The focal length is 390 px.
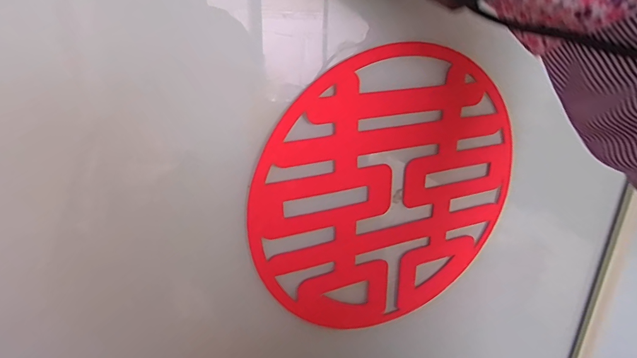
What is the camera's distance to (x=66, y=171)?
0.332m

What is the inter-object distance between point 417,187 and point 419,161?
0.025 meters

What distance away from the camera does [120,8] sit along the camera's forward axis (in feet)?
0.993

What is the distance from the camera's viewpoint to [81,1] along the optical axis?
28.8 centimetres

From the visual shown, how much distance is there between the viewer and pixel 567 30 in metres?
0.221

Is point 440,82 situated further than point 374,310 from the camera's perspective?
No

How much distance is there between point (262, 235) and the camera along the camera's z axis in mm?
308

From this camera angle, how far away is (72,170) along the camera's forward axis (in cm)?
33.5

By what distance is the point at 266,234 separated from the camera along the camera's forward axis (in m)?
0.309

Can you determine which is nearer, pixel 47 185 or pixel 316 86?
pixel 316 86

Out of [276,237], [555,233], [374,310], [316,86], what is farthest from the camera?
[555,233]

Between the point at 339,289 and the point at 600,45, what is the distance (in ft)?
0.878

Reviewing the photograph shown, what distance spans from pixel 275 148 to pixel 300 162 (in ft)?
0.080

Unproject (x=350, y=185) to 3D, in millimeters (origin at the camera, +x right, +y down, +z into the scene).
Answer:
(27, 6, 326)

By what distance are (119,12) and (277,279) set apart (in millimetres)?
250

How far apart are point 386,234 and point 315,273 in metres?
0.077

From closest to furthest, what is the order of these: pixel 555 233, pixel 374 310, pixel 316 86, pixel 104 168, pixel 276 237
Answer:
pixel 316 86 → pixel 276 237 → pixel 104 168 → pixel 374 310 → pixel 555 233

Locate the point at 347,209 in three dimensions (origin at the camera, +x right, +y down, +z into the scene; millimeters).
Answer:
(25, 27, 334)

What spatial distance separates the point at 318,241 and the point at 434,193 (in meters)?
0.121

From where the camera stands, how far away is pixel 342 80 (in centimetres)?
29.0

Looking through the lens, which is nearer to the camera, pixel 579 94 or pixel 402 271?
pixel 579 94

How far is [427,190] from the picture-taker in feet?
1.190

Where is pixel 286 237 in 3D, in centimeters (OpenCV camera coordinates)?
(-2.7, 4.8, 31.7)
